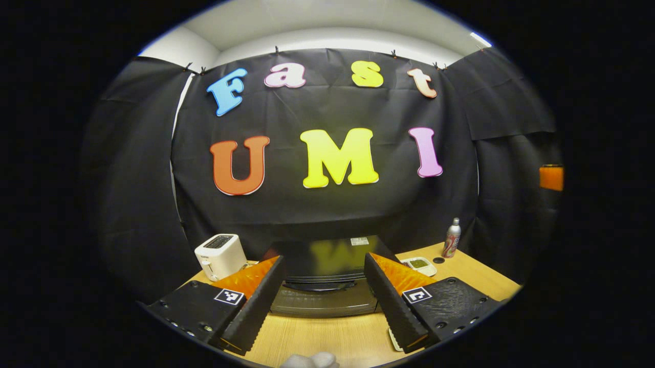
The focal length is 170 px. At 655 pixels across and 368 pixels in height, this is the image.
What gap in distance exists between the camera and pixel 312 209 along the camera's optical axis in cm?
68.0

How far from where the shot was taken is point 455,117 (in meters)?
0.638

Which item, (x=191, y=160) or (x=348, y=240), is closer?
(x=348, y=240)

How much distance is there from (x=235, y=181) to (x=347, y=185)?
49.8 centimetres

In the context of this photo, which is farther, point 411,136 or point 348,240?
point 411,136

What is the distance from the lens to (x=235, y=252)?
49.3cm

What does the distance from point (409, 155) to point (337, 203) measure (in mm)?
439

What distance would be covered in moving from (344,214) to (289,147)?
404 millimetres

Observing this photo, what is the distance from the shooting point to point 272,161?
2.187 feet

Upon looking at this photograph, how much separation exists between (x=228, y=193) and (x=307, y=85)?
712 mm

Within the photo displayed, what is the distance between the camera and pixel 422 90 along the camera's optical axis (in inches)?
27.44

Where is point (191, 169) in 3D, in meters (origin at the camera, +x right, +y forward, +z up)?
(-0.676, 0.610, 0.106)

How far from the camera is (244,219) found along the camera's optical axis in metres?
0.651

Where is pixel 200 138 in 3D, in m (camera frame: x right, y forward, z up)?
(-0.647, 0.617, 0.293)

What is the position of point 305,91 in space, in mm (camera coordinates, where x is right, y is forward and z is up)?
(-105, 678, 552)

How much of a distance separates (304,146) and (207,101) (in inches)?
26.95

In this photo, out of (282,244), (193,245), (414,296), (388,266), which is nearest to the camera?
(414,296)

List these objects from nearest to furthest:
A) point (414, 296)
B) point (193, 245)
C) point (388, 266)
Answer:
1. point (414, 296)
2. point (388, 266)
3. point (193, 245)

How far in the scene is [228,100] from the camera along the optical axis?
25.05 inches

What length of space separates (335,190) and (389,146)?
0.355m

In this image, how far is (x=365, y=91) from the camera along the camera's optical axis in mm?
708

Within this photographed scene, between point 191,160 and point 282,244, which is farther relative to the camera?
point 191,160

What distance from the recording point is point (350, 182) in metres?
0.696
